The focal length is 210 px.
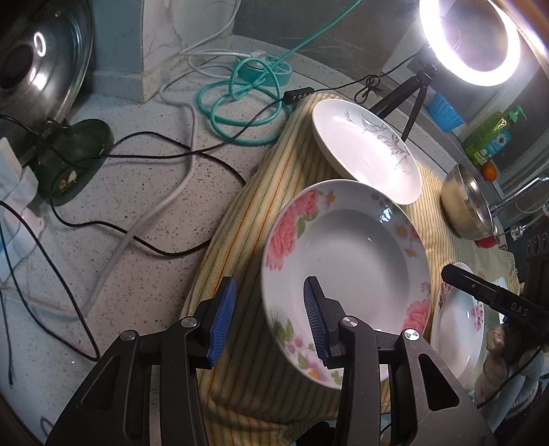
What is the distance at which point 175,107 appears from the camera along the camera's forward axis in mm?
252

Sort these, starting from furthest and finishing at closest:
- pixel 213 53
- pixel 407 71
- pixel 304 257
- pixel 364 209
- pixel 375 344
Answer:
1. pixel 407 71
2. pixel 213 53
3. pixel 364 209
4. pixel 304 257
5. pixel 375 344

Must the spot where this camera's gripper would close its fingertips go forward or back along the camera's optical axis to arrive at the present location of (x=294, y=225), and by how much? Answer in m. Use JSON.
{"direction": "forward", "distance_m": 0.028}

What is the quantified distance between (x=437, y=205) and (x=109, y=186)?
0.486m

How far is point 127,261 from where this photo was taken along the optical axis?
0.526ft

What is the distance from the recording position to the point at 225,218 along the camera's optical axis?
187 mm

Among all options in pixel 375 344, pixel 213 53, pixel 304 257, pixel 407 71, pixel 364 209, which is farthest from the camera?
pixel 407 71

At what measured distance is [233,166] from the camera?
0.234m

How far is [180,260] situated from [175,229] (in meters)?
0.031

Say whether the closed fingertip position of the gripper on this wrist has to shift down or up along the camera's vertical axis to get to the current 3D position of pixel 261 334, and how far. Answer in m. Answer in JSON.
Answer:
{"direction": "down", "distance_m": 0.046}

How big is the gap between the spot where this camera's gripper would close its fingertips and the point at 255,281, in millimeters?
31

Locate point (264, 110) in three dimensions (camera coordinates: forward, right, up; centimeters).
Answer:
(29.3, -1.0, 18.2)

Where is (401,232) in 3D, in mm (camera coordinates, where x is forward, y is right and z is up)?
(189, 136, -5)

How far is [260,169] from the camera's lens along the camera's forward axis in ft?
0.685

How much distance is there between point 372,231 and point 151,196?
22.7cm

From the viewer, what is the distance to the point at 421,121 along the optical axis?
0.385 meters

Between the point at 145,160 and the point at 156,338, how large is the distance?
0.209m

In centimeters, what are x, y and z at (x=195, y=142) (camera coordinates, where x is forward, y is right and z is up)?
(22.3, -8.9, 10.0)

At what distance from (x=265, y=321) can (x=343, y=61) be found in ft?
1.697

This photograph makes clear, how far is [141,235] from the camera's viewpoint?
0.571ft

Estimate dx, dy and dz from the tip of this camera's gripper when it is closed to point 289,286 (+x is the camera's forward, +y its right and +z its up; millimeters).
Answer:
(16, 13, -8)

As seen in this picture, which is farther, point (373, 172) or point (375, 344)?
point (373, 172)

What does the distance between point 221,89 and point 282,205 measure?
0.256 m

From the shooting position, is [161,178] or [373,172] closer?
[161,178]

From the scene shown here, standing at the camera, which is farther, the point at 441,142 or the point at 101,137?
the point at 441,142

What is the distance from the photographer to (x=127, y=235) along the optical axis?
16.0cm

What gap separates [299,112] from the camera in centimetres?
25.7
